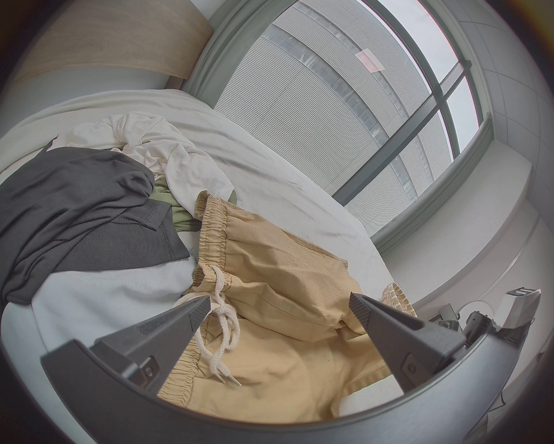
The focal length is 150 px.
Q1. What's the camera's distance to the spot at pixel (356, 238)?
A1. 85.0 centimetres

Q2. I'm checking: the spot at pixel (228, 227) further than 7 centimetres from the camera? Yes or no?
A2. Yes

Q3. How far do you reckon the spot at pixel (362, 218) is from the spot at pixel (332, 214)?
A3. 96.0 centimetres

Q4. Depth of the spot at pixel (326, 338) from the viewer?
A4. 20.8 centimetres

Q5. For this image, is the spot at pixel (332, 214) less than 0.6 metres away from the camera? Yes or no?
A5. No

